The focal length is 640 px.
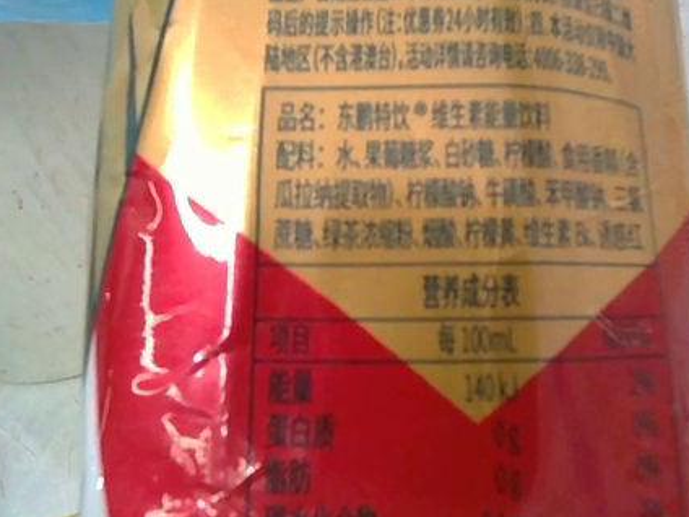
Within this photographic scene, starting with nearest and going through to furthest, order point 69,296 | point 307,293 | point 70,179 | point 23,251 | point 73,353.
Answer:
point 307,293 → point 70,179 → point 23,251 → point 69,296 → point 73,353

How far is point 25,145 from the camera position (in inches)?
10.89

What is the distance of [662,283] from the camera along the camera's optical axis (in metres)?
0.059

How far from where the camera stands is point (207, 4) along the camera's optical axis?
0.207ft

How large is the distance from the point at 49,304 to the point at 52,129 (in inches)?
4.24

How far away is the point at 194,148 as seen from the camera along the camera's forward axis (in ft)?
0.199

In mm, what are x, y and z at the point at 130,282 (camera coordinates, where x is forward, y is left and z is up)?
(59, 19, -2)

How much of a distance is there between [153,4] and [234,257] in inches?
1.08

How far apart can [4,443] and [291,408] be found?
0.364 metres

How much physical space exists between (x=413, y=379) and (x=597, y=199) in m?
0.025

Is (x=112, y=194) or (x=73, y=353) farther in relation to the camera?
(x=73, y=353)

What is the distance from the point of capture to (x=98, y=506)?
5.5 centimetres

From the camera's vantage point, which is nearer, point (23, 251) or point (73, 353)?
point (23, 251)

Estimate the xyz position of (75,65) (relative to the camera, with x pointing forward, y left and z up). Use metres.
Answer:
(0.258, 0.105, 0.075)

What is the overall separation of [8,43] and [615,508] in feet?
0.847

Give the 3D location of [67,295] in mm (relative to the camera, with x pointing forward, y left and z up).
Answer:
(341, 143, -19)

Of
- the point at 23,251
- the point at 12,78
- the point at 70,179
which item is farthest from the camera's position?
the point at 23,251

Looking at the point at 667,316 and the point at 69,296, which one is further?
the point at 69,296

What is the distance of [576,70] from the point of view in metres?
0.061

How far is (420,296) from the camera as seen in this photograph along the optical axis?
2.20 inches

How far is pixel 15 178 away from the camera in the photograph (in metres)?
0.287

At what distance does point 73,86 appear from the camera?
10.43 inches
